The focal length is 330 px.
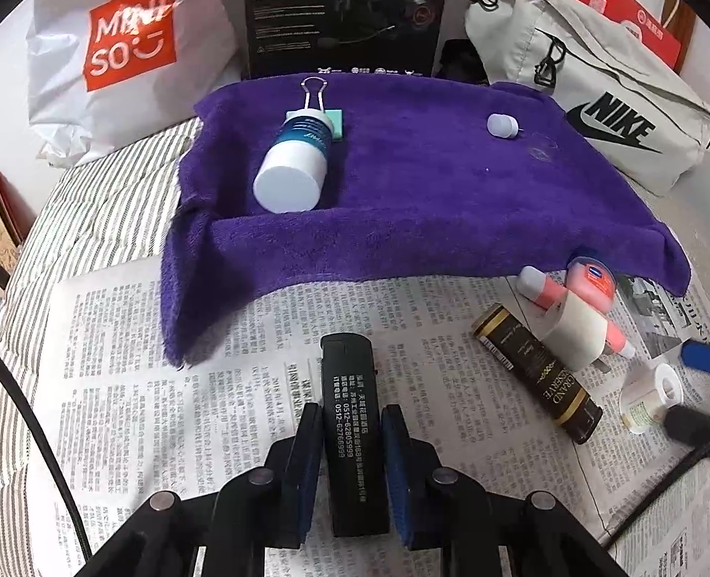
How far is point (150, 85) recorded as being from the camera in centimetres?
20.4

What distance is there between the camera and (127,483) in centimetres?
9.3

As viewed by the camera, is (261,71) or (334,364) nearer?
(334,364)

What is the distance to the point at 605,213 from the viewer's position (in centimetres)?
21.8

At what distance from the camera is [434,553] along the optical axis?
0.286 feet

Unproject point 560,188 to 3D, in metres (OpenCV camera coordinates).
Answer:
(0.172, -0.090, 0.226)

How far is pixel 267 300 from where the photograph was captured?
0.495 ft

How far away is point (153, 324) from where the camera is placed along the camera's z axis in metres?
0.139

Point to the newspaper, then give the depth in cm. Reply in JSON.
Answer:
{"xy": [229, 404], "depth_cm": 12.0}

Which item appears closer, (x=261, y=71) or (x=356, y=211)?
(x=356, y=211)

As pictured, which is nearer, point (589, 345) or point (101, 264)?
point (589, 345)

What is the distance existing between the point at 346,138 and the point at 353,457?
0.217 m

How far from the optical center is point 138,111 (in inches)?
8.70

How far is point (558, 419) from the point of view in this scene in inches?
4.56

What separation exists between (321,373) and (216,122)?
0.622 ft

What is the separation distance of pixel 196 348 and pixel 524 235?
166 millimetres

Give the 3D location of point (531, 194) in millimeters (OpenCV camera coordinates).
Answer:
(132, -75, 214)

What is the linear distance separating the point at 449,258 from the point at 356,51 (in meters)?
0.287
